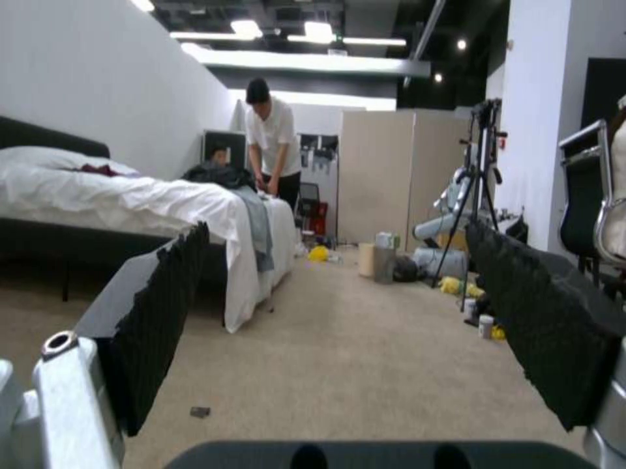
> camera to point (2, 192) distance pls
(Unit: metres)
1.832 m
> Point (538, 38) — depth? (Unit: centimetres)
358.0 cm
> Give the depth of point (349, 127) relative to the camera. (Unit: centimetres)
557.0 cm
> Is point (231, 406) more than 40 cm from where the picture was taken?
yes
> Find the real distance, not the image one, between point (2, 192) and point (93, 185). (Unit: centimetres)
55.3 cm
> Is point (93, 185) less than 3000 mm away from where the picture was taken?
yes
